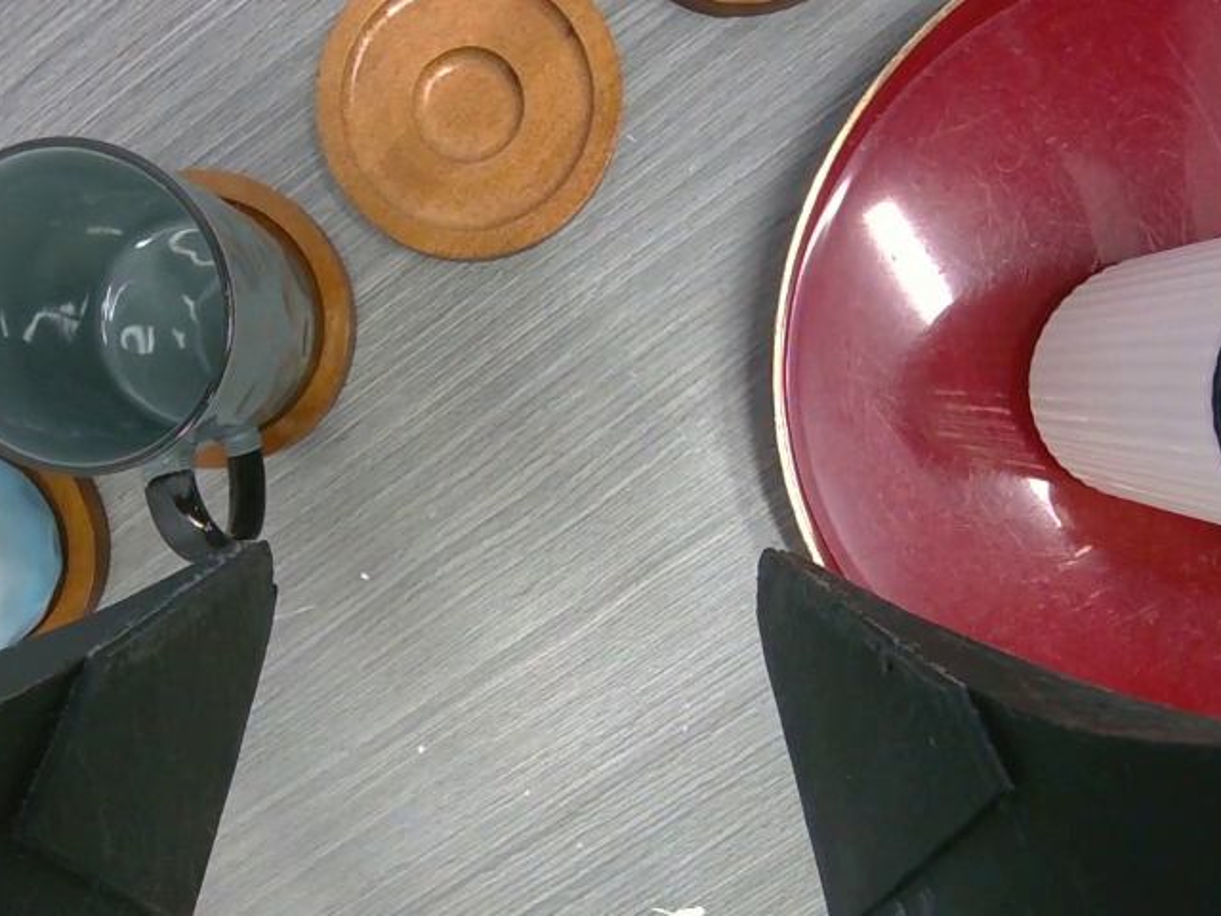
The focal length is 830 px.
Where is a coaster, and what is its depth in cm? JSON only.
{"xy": [468, 84], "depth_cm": 29.4}
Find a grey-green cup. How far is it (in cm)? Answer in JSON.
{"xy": [113, 304], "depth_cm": 29.5}
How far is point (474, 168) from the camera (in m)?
0.29
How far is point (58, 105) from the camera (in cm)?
30.8
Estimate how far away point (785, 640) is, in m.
0.13
